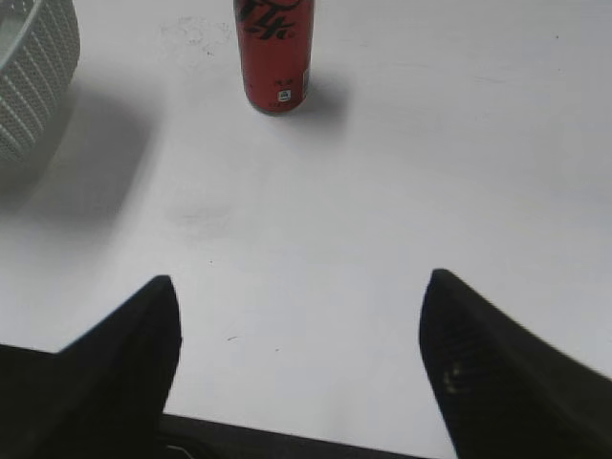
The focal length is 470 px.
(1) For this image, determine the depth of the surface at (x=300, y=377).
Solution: About 314 millimetres
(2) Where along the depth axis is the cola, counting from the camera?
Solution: About 329 millimetres
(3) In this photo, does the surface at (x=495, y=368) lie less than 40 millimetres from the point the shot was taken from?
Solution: No
